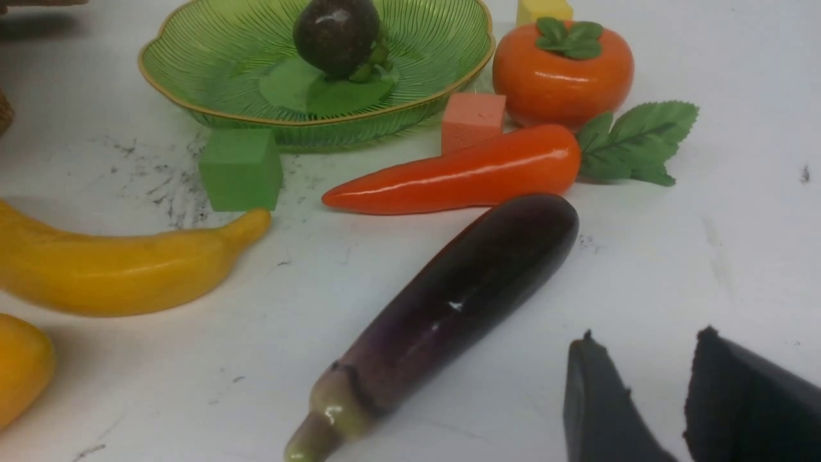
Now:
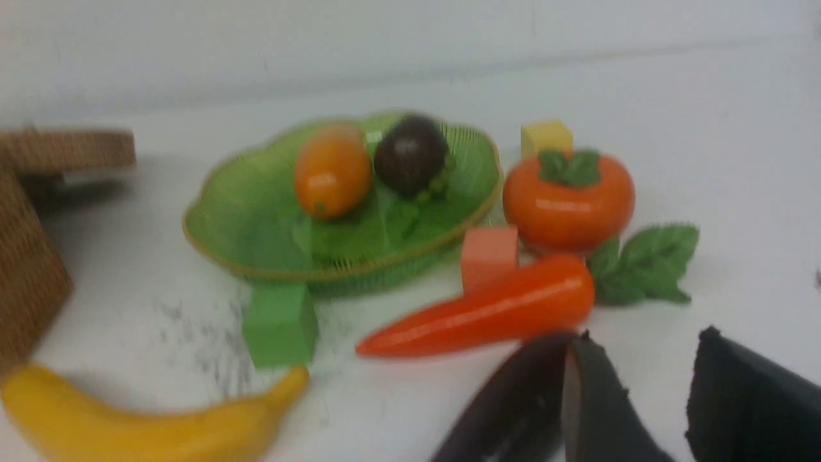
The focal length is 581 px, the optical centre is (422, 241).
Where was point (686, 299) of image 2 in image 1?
[670, 182]
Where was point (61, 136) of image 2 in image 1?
out of view
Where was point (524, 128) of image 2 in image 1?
[522, 1]
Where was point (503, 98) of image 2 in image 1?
out of view
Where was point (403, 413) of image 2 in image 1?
[368, 265]
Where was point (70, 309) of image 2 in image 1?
[10, 136]
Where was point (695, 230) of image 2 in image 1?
[693, 106]
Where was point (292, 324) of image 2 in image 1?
[256, 164]
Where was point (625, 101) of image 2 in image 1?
out of view
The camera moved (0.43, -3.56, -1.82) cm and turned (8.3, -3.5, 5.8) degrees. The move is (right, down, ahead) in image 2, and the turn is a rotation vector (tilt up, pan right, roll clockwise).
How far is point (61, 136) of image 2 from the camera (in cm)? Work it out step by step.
In image 1: out of view, so can't triangulate
Depth by eye ≈ 46.1 cm
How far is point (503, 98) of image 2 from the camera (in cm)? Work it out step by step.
In image 1: out of view, so can't triangulate
Depth by eye ≈ 66.3 cm
